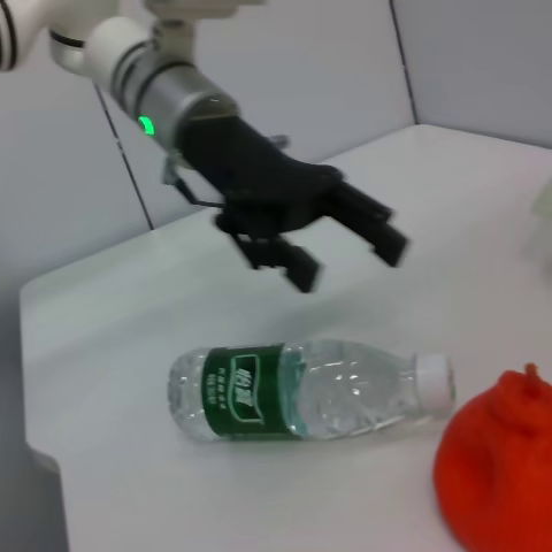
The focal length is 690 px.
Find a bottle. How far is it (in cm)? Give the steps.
Position in the image: (299, 392)
Edges: (167, 393), (454, 387)
Size in the image = √((454 - 167)² + (393 - 387)²) = 287 px
True size ≈ 18.1 cm
Depth = focal length × true size / size in the image = 690 × 18.1 / 287 = 43.5 cm
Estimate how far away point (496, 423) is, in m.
0.332
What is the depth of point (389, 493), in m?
0.386
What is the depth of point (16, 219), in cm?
88.3
